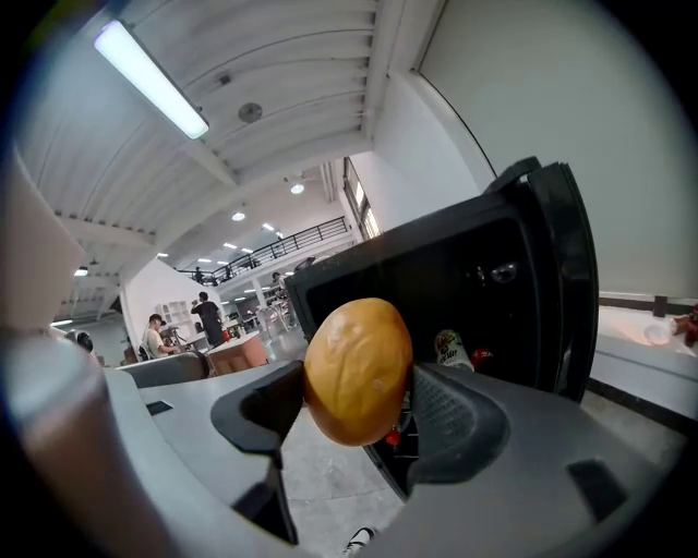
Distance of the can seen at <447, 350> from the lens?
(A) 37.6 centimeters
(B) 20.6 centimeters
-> A
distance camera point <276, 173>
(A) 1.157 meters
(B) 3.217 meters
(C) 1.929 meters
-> C
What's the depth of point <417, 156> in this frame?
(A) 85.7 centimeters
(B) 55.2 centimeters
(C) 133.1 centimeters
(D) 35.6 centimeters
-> C
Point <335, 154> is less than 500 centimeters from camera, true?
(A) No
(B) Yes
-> B
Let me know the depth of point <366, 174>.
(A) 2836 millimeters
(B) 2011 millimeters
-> A
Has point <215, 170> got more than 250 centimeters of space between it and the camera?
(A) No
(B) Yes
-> A
